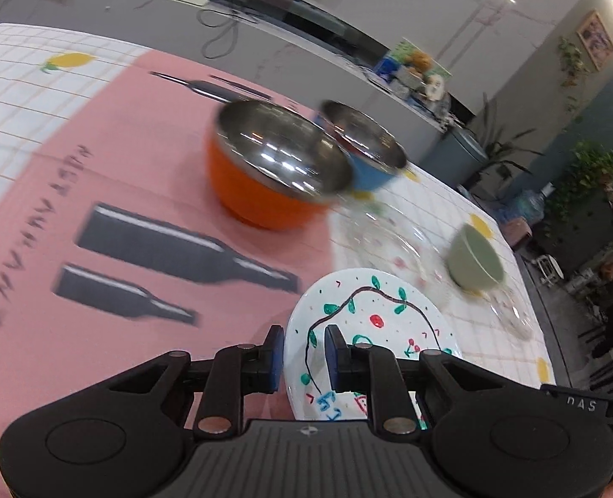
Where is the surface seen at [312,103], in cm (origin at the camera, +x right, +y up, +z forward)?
(2.9, 71.3, 143.2)

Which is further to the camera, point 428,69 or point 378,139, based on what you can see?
point 428,69

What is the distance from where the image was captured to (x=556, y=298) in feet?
6.878

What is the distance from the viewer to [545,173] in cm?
195.1

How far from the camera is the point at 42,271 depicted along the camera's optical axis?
0.508 ft

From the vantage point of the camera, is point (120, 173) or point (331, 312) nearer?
point (331, 312)

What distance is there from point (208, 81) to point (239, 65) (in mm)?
1054

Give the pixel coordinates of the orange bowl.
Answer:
(273, 170)

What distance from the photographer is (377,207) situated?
16.31 inches

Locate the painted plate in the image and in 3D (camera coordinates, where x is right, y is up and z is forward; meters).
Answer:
(375, 327), at (0.046, -0.052, 0.204)

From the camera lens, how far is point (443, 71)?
4.831 feet

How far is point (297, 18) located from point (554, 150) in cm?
205.0

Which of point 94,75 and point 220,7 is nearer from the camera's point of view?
point 94,75

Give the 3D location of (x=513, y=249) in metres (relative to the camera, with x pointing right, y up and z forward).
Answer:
(1.463, 0.009, 1.885)

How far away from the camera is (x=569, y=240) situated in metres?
2.108

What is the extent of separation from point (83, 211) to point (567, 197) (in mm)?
2878

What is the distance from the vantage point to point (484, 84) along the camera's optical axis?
152.0 centimetres

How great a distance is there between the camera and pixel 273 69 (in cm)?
128.1

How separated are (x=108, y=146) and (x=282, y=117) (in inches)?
6.71
